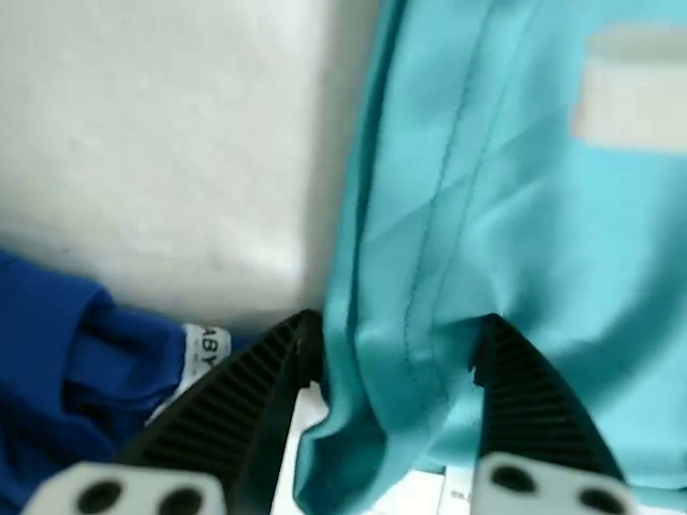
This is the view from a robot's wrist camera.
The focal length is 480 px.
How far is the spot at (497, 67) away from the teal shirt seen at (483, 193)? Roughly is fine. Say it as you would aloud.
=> three centimetres
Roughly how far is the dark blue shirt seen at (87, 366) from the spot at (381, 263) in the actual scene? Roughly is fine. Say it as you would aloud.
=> eight centimetres
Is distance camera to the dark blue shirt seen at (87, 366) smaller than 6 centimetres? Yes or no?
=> no
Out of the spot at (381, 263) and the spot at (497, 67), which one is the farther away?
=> the spot at (381, 263)
